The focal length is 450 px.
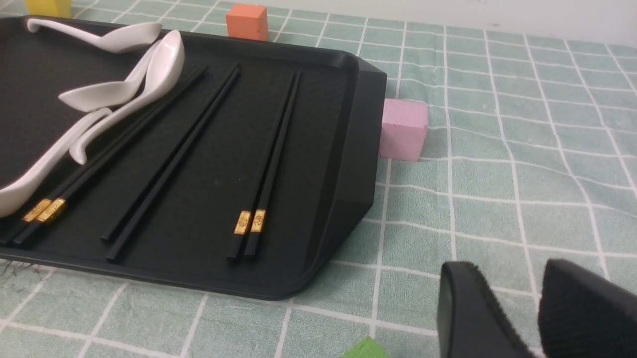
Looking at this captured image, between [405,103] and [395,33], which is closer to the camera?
[405,103]

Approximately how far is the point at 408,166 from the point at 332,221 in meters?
0.109

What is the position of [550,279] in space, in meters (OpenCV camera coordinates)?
(0.055, 0.023, 0.108)

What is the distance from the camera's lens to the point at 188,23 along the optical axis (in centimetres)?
54.6

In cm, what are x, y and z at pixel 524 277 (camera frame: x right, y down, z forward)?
(12.6, 5.8, 27.8)

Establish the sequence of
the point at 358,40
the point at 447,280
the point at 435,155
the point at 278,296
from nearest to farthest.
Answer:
the point at 447,280, the point at 278,296, the point at 435,155, the point at 358,40

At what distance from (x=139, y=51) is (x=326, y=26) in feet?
0.728

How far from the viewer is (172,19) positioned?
21.78 inches

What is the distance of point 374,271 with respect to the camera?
0.906ft

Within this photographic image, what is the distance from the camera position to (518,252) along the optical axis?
293 mm

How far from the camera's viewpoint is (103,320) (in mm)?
244

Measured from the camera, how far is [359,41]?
528mm

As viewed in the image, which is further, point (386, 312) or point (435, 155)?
point (435, 155)

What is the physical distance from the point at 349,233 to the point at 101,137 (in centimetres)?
21.6

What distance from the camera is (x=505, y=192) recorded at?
13.20 inches

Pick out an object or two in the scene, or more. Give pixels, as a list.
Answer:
- green block (365, 347)

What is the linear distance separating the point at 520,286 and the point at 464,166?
0.367 feet

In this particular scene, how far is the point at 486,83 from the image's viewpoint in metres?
0.465
